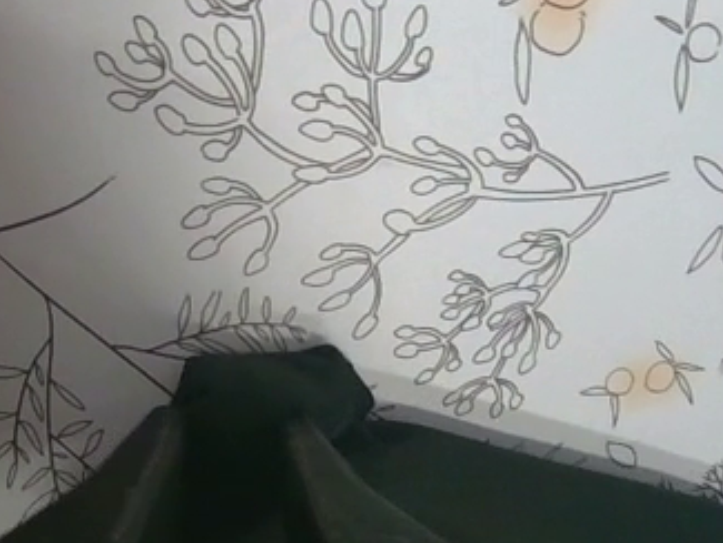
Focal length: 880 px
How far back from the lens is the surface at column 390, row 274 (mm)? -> 156 millimeters
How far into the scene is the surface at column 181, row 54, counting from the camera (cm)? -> 13.3 centimeters
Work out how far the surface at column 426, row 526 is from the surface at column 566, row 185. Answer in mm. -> 67 millimeters
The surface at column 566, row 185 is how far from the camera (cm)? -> 16.1 centimeters
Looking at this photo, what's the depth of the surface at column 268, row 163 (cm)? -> 14.3 centimeters
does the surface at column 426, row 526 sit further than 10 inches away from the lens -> no
